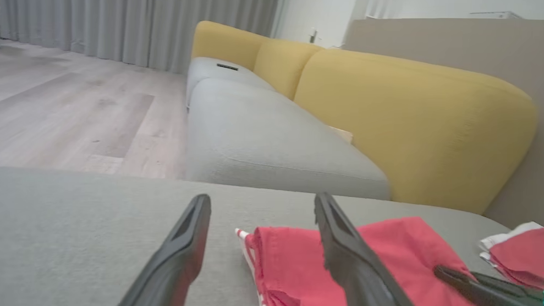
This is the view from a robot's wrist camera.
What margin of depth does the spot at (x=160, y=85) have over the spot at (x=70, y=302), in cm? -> approximately 245.7 centimetres
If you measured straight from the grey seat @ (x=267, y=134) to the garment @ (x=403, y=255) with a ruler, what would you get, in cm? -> approximately 55.3 centimetres
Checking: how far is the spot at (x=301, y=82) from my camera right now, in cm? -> approximately 167.8 centimetres
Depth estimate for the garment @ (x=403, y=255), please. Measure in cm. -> approximately 26.5 centimetres
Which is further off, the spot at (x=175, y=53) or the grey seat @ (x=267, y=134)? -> the spot at (x=175, y=53)
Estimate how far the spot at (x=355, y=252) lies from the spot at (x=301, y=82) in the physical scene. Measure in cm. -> approximately 167.2 centimetres
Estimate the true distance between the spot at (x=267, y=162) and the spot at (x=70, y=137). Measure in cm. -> approximately 105.8 centimetres
